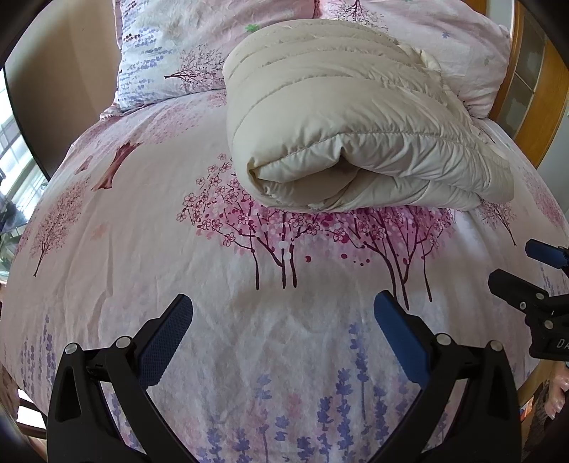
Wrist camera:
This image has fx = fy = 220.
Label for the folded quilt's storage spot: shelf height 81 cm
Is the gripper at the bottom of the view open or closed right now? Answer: It is open.
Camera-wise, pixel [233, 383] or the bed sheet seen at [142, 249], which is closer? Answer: pixel [233, 383]
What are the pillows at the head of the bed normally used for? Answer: They are used to support a person's head while resting or sleeping.
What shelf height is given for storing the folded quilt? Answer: 81 cm
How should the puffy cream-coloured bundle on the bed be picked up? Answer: Grip a fold gently and lift slowly.
